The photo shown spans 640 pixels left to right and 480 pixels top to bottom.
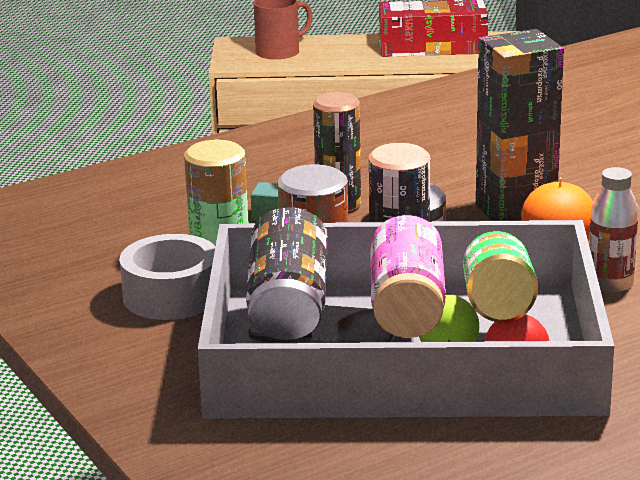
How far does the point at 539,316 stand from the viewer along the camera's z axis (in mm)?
1758

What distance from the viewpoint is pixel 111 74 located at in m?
4.203

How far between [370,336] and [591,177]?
0.499 metres

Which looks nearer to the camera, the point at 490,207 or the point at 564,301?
the point at 564,301

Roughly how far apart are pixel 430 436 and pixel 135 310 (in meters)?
0.380

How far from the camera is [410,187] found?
182.4 centimetres

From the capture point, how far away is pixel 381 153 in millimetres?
1842

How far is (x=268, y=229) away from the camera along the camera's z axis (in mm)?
1714

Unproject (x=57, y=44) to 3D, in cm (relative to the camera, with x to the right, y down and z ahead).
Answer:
(-67.4, -50.2, 440.3)

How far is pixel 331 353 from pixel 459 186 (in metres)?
0.532

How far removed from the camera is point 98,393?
1.650m

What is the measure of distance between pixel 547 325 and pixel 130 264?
435 millimetres

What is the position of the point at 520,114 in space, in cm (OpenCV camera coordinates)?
(22.1, -13.8, 189.2)

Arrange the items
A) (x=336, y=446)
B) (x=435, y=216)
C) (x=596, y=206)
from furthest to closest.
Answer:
(x=435, y=216) > (x=596, y=206) > (x=336, y=446)

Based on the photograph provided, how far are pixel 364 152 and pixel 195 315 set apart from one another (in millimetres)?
449

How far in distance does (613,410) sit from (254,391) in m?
0.335

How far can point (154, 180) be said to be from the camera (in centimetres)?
208.7

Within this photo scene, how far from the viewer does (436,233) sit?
1.696 metres

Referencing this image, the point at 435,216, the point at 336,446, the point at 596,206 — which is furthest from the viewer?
the point at 435,216

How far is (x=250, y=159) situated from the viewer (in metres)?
2.136

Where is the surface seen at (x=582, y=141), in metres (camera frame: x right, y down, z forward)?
(0.331, -0.124, 2.161)

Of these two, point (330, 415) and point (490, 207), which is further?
point (490, 207)

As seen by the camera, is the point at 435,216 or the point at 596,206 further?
the point at 435,216
